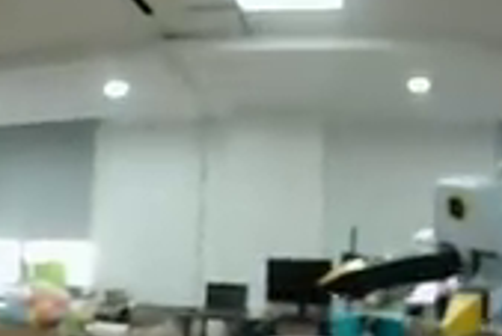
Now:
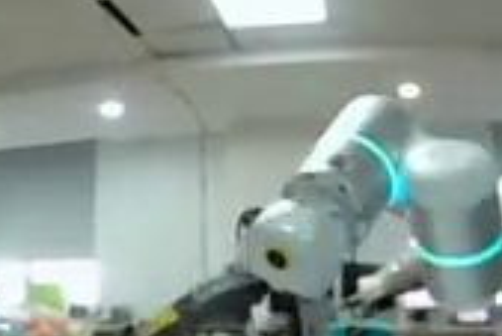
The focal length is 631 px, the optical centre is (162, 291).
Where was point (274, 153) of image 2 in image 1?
[278, 142]
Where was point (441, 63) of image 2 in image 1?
[449, 59]
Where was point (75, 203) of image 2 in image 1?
[73, 183]
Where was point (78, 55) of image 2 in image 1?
[88, 31]
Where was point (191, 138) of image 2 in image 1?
[195, 122]
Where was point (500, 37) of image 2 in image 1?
out of view
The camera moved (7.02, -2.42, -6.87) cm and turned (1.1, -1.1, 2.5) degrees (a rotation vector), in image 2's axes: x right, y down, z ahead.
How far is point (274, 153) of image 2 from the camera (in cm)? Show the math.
Match in image 1: (278, 142)
Lens distortion: too large to triangulate
Estimated depth ~ 529.7 cm
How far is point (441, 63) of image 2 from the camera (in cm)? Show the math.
Match in image 1: (449, 59)
Lens distortion: too large to triangulate
Estimated depth ~ 380.1 cm
